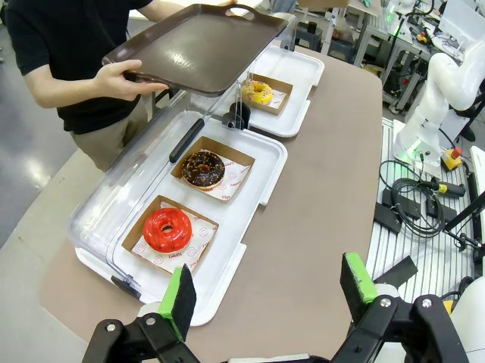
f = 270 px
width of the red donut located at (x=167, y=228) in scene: 9.1 centimetres
